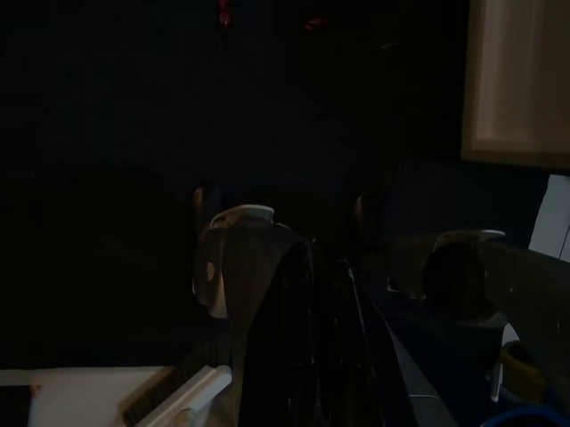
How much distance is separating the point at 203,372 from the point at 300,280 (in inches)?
22.59

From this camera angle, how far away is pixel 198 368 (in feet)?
2.03

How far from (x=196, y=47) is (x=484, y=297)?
0.56m

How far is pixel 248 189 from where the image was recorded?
2.118ft

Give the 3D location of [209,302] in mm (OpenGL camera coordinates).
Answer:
(-101, -117, -466)

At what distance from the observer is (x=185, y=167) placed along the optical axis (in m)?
0.62

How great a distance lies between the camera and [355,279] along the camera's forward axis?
0.282 ft

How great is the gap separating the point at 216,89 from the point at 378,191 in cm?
36.8

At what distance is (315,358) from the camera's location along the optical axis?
0.225ft

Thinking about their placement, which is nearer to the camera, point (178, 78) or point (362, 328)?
point (362, 328)

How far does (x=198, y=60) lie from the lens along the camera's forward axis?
1.982ft

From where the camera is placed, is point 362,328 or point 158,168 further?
point 158,168

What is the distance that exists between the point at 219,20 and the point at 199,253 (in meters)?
0.39

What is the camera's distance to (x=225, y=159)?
2.086ft

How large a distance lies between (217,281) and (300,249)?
0.33m

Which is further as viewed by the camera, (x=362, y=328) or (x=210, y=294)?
(x=210, y=294)

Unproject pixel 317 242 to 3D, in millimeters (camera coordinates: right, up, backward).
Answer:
(8, -9, -104)

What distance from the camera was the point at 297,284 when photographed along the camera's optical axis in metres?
0.08

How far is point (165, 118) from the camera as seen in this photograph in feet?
1.98

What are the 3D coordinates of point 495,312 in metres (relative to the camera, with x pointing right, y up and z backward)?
(0.194, -0.094, -0.338)

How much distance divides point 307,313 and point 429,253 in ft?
1.27
